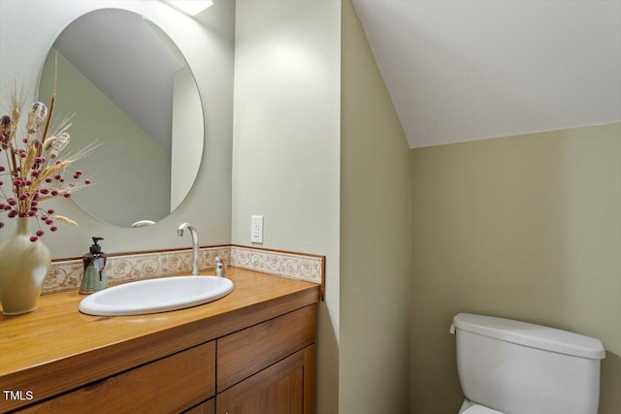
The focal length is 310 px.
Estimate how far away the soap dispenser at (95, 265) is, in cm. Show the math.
Opposite edges: (98, 236), (92, 293)
True span ~ 18.7 cm
Span in pixels = sqrt((98 - 92)**2 + (293 - 236)**2) = 57 px
Depth = focal length * true span / span in pixels = 310 * 18.7 / 57 = 101.7 cm
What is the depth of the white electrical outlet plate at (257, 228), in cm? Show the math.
Opposite edges: (257, 215), (256, 244)
True span ~ 13.2 cm
Span in pixels = sqrt((257 - 256)**2 + (244 - 215)**2) = 29 px
Depth = focal length * true span / span in pixels = 310 * 13.2 / 29 = 141.1 cm
